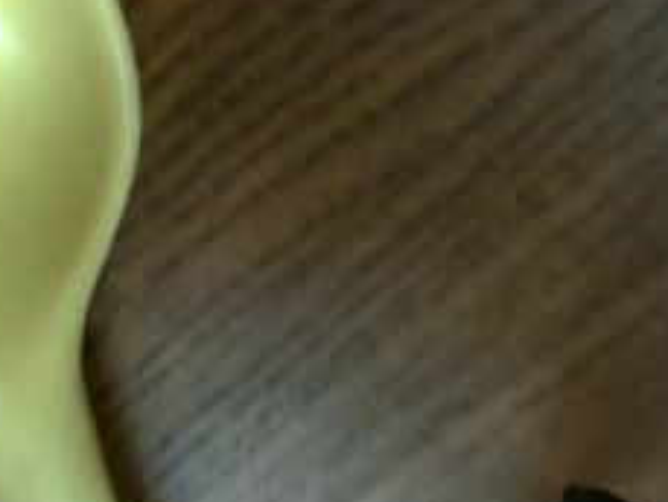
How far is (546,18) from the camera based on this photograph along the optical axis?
90mm

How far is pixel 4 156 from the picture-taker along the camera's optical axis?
0.082 m

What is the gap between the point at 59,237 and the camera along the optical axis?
0.282ft

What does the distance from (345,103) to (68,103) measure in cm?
2.6

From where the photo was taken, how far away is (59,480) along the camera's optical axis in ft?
0.320

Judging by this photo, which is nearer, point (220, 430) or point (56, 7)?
point (56, 7)

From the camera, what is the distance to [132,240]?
0.095 meters

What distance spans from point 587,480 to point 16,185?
6.7cm

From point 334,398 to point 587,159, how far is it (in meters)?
0.035

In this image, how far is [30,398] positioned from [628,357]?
60mm

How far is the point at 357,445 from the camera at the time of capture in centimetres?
10.5

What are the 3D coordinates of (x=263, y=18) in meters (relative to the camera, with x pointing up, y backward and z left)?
(0.022, -0.088, 0.007)

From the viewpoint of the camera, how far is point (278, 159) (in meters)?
0.093

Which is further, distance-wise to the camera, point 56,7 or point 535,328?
point 535,328

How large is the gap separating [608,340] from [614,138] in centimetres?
2.1

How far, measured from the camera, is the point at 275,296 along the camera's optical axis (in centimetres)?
9.8

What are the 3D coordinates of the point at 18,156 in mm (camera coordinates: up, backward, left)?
(8, -82, 28)

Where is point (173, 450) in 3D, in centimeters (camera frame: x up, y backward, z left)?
(-2.2, -10.4, 1.8)

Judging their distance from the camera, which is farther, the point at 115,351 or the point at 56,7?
the point at 115,351

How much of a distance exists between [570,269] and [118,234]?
0.146 feet

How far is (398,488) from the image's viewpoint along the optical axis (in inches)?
4.25
